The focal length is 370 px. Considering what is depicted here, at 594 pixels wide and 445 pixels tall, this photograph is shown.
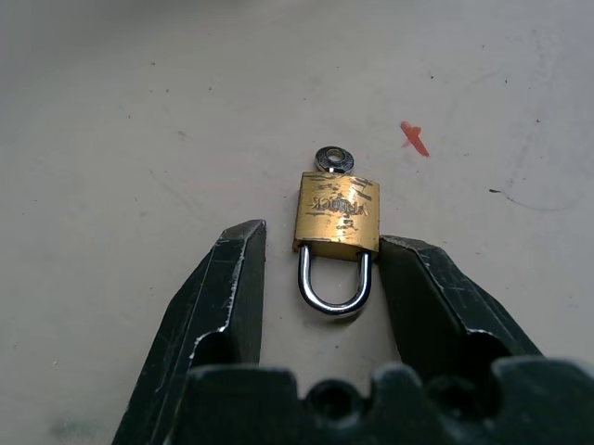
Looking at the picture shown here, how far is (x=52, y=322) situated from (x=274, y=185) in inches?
2.77

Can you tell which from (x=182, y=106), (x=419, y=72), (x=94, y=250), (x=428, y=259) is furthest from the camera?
(x=419, y=72)

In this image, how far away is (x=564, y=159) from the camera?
137mm

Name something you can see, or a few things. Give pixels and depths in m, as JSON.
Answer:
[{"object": "key", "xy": [332, 158], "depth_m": 0.122}]

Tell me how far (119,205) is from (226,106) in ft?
0.166

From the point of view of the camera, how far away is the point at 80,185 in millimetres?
110

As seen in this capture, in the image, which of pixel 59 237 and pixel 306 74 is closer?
pixel 59 237

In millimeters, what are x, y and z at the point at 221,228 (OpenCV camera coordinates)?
(-21, 2, 108)

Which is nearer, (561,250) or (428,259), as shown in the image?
(428,259)

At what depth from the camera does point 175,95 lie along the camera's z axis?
130 millimetres

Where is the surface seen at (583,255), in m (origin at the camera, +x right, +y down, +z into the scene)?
(0.094, 0.011, 0.117)

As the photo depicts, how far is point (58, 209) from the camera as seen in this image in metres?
0.106

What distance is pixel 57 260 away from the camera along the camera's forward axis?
0.098 meters

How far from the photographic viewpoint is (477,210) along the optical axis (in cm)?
12.0

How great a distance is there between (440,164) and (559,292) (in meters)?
0.054

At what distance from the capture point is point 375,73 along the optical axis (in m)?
0.146

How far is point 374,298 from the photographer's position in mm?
101

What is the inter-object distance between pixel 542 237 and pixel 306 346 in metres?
0.086
